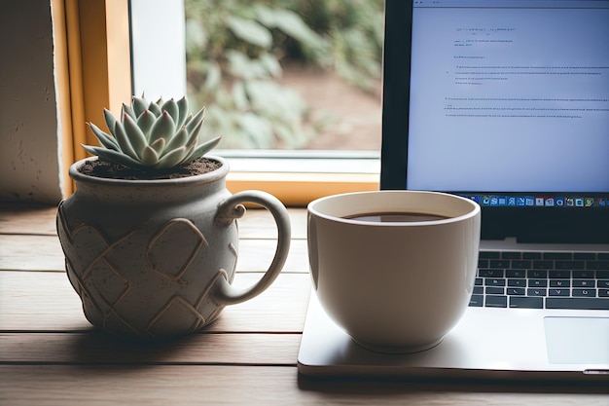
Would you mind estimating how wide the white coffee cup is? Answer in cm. roughly 9.3 cm
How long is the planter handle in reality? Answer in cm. I'd say 6.6 cm.
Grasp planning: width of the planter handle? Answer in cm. 4.6 cm or so.
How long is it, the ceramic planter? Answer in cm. 13.2 cm, roughly.
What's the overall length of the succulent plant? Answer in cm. Estimated 8.1 cm.
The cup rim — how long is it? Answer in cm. About 10.1 cm.
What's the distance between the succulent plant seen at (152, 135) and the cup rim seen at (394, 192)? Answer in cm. Straight line: 15.3 cm.
